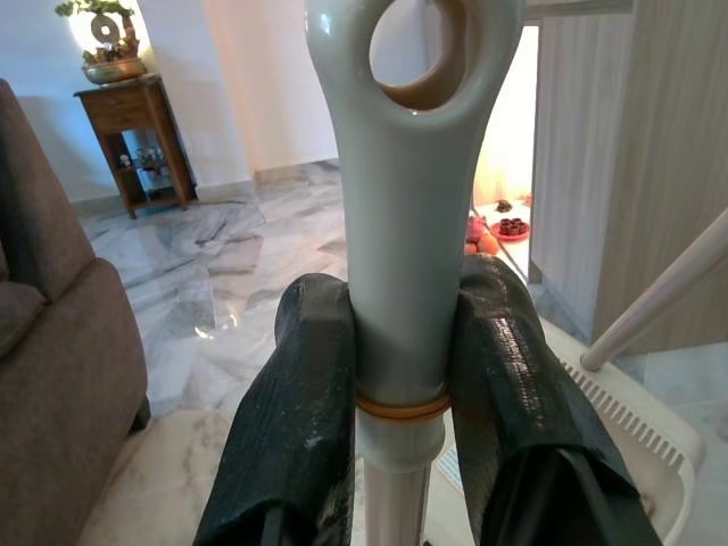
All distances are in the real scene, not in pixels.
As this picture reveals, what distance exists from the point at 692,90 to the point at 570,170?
11.35 inches

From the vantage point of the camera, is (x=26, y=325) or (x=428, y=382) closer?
(x=428, y=382)

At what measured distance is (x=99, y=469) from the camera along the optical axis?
90.5 centimetres

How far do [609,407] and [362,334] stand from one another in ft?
1.53

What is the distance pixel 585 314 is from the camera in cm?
112.4

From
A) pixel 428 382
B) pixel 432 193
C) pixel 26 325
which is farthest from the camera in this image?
pixel 26 325

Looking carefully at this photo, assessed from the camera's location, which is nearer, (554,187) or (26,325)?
(26,325)

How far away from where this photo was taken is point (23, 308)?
2.588 ft

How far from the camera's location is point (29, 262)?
828 millimetres

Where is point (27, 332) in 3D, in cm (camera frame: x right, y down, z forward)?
(-58.4, 10.7, 79.2)

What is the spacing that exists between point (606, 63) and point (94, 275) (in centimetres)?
108.7

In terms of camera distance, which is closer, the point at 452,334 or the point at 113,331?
the point at 452,334

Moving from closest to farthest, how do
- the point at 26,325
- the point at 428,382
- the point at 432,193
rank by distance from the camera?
1. the point at 432,193
2. the point at 428,382
3. the point at 26,325

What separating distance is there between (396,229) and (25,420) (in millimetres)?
944

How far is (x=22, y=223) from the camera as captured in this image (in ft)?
2.70

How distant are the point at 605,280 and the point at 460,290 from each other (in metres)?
1.07

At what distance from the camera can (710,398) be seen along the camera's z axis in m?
1.00

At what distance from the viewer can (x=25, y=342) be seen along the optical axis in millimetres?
786

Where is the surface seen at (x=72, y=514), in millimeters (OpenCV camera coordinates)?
(-530, 438, 828)

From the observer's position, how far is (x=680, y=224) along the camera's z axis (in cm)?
97.1

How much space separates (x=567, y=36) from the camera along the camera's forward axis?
100.6 cm

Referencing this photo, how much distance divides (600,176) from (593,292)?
10.63 inches

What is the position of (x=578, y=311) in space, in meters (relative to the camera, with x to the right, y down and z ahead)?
(0.527, 0.102, 1.166)
